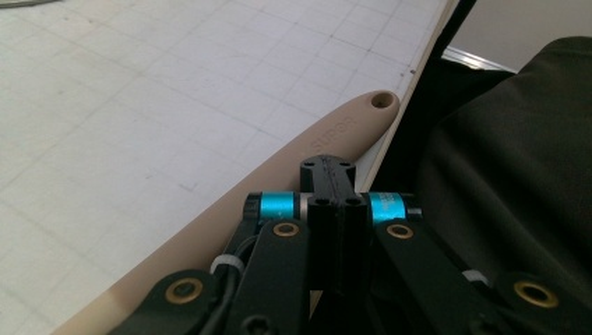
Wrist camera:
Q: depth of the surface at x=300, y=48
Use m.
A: About 0.171 meters.
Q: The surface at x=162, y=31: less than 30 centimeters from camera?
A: Yep.
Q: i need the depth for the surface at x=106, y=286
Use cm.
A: About 9.6 centimeters.
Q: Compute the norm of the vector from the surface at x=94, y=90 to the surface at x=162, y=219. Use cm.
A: About 8.2 centimeters.
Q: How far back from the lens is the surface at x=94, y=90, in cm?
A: About 14.7 centimeters.
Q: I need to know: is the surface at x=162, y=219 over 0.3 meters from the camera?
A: Nope.
